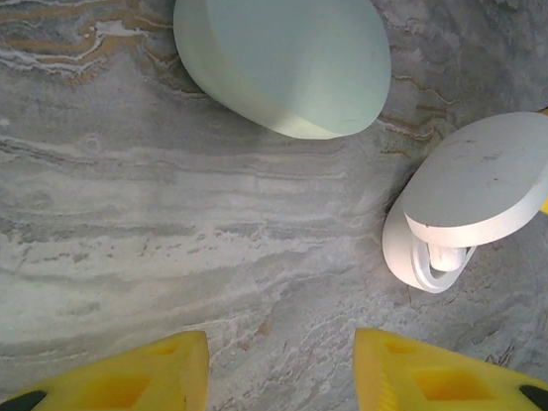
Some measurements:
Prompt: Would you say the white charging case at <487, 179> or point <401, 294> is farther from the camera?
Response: point <401, 294>

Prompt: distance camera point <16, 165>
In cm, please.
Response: 8.0

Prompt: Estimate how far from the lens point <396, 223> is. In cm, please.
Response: 14.3

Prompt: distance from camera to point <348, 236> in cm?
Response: 13.9

